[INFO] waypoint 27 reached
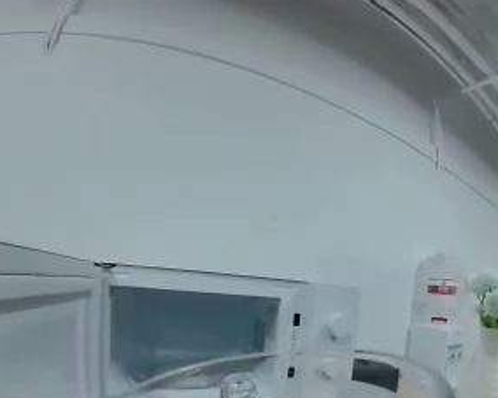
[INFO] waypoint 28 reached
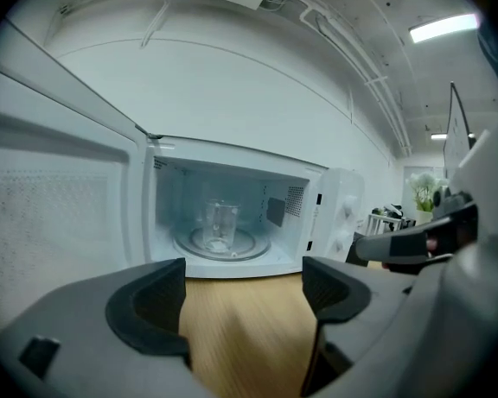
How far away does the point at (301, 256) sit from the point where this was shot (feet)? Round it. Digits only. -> 1
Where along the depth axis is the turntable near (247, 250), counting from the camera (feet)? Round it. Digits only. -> 1
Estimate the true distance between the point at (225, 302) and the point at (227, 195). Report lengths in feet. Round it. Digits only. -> 1
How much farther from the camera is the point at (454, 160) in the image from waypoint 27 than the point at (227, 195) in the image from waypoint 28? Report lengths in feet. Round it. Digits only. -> 6
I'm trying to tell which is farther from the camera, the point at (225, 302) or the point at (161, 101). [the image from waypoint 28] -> point at (161, 101)
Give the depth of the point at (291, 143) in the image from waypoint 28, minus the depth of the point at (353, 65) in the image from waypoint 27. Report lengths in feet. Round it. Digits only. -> -3
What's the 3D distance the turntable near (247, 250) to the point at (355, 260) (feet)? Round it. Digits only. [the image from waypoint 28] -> 1
